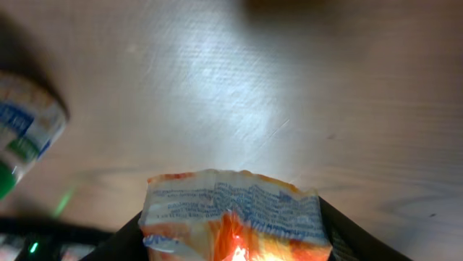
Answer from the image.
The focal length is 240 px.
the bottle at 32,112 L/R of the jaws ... left
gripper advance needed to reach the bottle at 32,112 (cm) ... 8.6
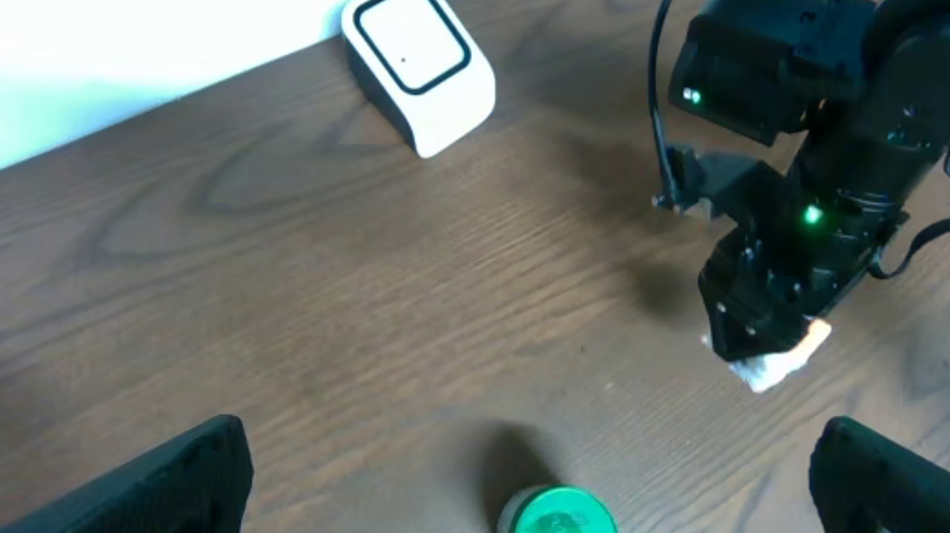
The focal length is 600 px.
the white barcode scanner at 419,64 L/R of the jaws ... left
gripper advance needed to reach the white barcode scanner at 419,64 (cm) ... 42.2
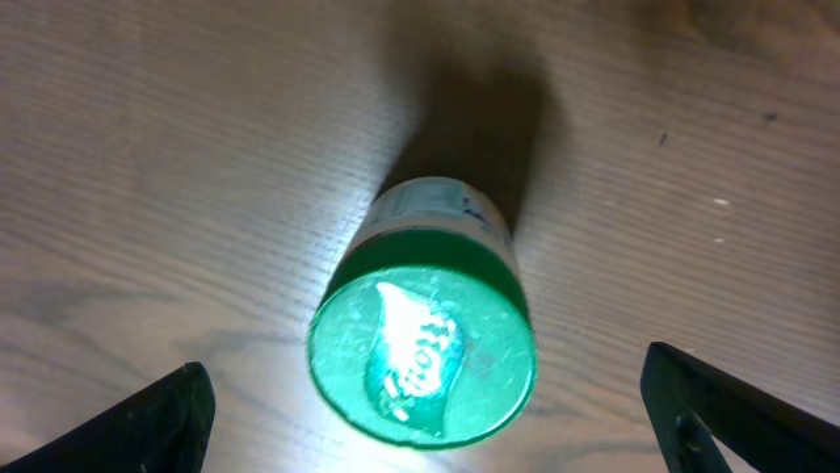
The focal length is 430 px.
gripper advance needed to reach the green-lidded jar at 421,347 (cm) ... 2.5
